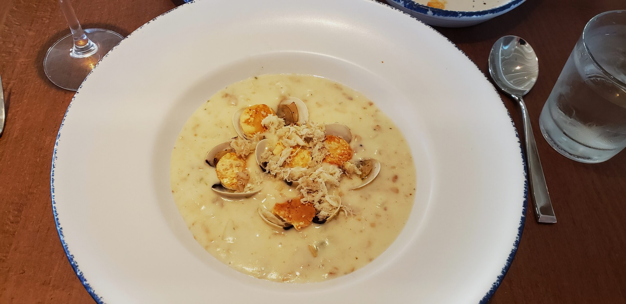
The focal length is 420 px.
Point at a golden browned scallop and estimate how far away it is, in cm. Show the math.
Pixel: (295, 212)
Edge pixels: (273, 207), (313, 217)
Size in the image = sqrt((313 - 273)^2 + (217 - 207)^2) = 41 px
Physical size: about 2.4 cm
Distance from the camera = focal length * physical size / size in the image = 420 * 2.4 / 41 = 24.6 cm
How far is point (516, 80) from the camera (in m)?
0.299
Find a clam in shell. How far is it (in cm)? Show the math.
Pixel: (213, 163)
Edge pixels: (213, 147), (238, 198)
Size in the image = sqrt((238 - 213)^2 + (198 - 147)^2) = 57 px
Physical size: about 3.5 cm
Distance from the camera = focal length * physical size / size in the image = 420 * 3.5 / 57 = 25.8 cm
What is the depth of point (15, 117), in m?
0.265
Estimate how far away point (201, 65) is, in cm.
28.1
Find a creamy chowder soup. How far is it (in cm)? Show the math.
Pixel: (310, 239)
Edge pixels: (171, 176), (413, 192)
Size in the image = sqrt((413 - 171)^2 + (192 - 176)^2) = 243 px
Physical size: about 14.7 cm
Distance from the camera = focal length * physical size / size in the image = 420 * 14.7 / 243 = 25.4 cm
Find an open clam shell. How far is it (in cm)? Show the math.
Pixel: (233, 193)
Edge pixels: (211, 189), (260, 190)
Size in the image = sqrt((260 - 211)^2 + (190 - 189)^2) = 49 px
Physical size: about 2.9 cm
Distance from the camera = focal length * physical size / size in the image = 420 * 2.9 / 49 = 24.9 cm
